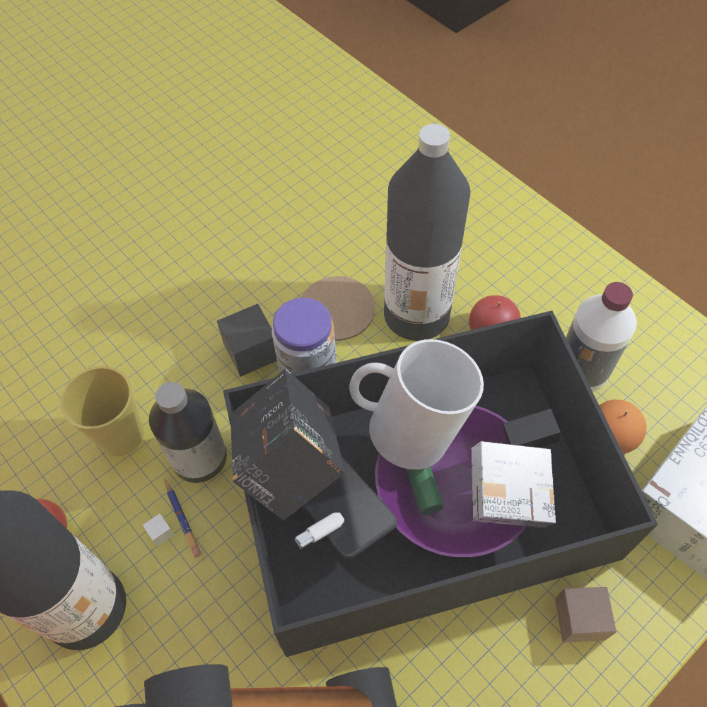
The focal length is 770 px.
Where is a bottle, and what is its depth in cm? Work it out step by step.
Location: (424, 237)
Edges: (386, 226), (462, 238)
Size in pixels = √((462 − 386)² + (238 − 226)²) = 77 px
Physical size ≈ 8.5 cm
Distance = focal length × physical size ÷ size in pixels = 770 × 8.5 ÷ 77 = 85.0 cm
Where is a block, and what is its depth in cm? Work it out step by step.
Location: (585, 614)
Edges: (581, 588), (590, 641)
Size in pixels = √((590 − 581)² + (641 − 588)²) = 54 px
Physical size ≈ 5.2 cm
Distance = focal length × physical size ÷ size in pixels = 770 × 5.2 ÷ 54 = 74.1 cm
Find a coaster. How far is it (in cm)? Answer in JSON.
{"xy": [344, 304], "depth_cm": 102.2}
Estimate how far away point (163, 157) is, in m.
1.173
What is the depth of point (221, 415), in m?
0.945
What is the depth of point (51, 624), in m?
0.706
